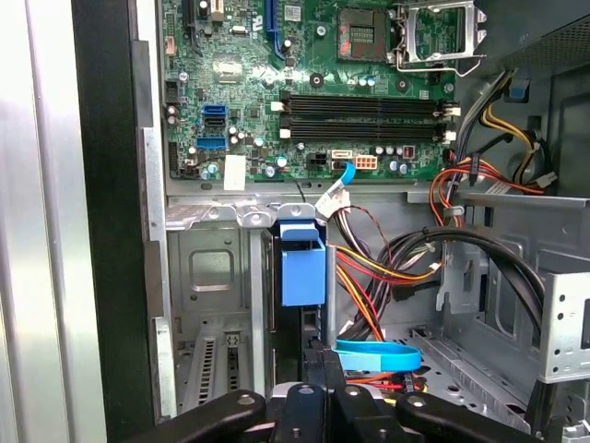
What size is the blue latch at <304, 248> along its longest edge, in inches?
roughly 1.6 in
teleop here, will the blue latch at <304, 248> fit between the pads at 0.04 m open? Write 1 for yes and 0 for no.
1
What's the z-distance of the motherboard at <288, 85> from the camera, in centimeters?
roughly 29.3 cm
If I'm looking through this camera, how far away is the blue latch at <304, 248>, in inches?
roughly 6.7 in
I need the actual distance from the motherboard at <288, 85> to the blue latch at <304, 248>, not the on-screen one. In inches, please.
roughly 6.9 in
